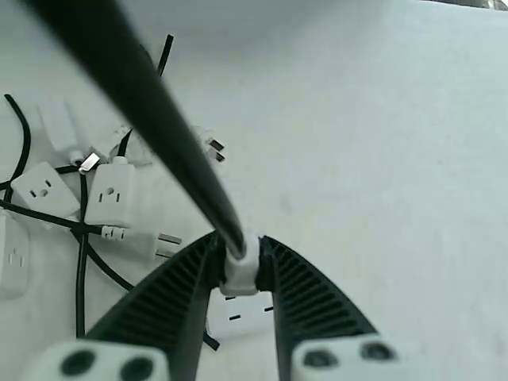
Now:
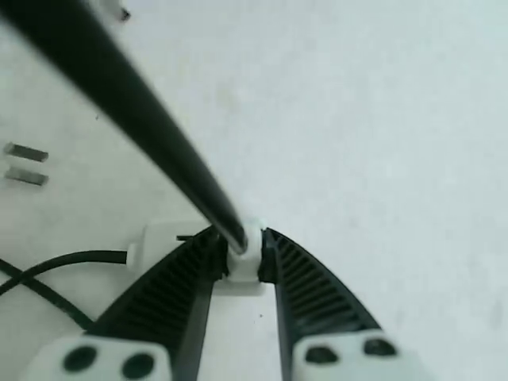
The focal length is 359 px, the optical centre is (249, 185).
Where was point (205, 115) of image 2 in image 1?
[274, 206]
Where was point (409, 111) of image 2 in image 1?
[412, 197]
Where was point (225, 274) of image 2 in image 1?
moved
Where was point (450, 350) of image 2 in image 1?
[465, 368]
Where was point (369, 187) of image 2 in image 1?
[389, 249]
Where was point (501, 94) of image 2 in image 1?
[479, 182]
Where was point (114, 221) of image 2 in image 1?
hidden
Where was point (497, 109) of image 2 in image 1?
[477, 193]
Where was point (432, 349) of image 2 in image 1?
[451, 367]
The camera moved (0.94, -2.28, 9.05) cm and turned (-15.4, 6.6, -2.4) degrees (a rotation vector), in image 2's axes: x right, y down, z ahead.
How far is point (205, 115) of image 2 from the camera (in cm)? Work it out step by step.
Match in image 1: (274, 206)
Lens distortion: small
Corrected for the turn = (274, 206) rotated by (15.4, -6.6, 2.4) degrees = (234, 108)
Shift in x = 234 - 205 = 29 px
Pixels from centre = 234 - 249 = -15 px
Depth = (focal length * move right - pixels from centre * move ahead) / shift = (359 * 0.94 - (-15) * 9.05) / 29 = (337.46 - (-135.75)) / 29 = 473.21 / 29 = 16.3 cm
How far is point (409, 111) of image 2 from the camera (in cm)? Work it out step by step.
Match in image 1: (412, 197)
Lens distortion: small
Corrected for the turn = (412, 197) rotated by (15.4, -6.6, 2.4) degrees = (369, 106)
Shift in x = 369 - 409 = -40 px
Pixels from centre = 369 - 249 = 120 px
Depth = (focal length * move right - pixels from centre * move ahead) / shift = (359 * 0.94 - 120 * 9.05) / (-40) = (337.46 - 1086) / (-40) = -748.54 / (-40) = 18.7 cm
